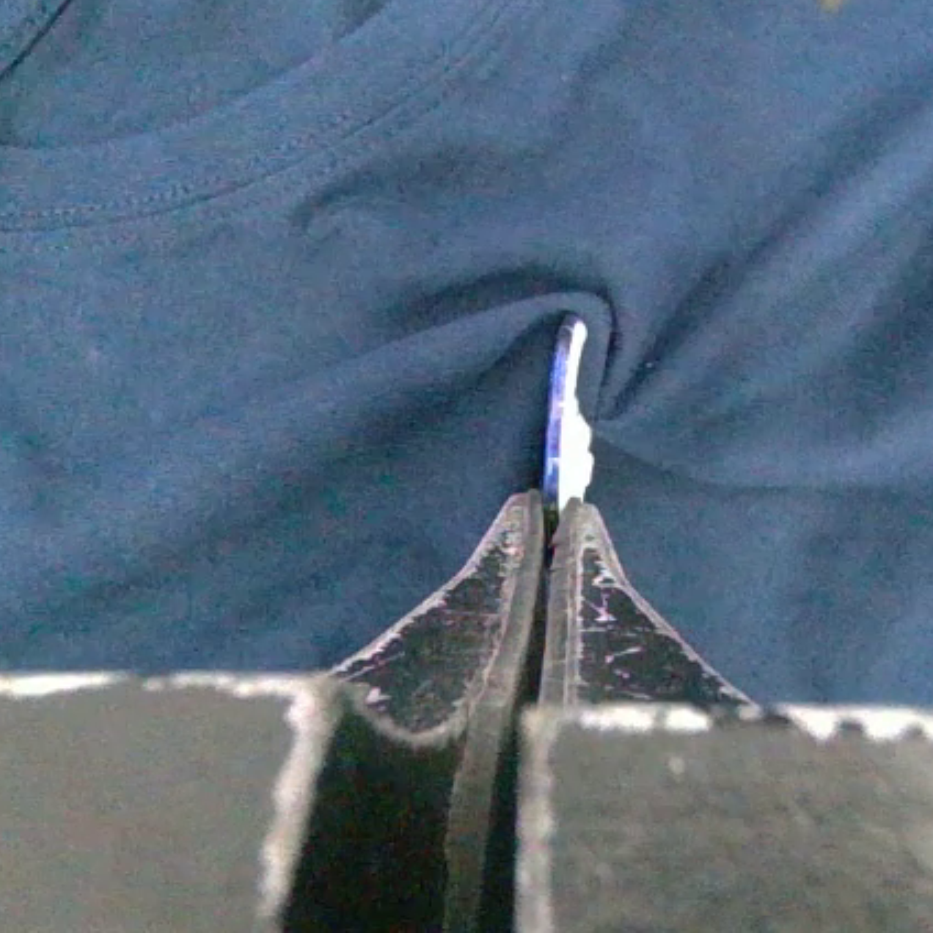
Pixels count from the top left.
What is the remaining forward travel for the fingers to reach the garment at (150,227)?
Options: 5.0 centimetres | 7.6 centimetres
5.0 centimetres
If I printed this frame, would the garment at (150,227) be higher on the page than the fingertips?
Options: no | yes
yes
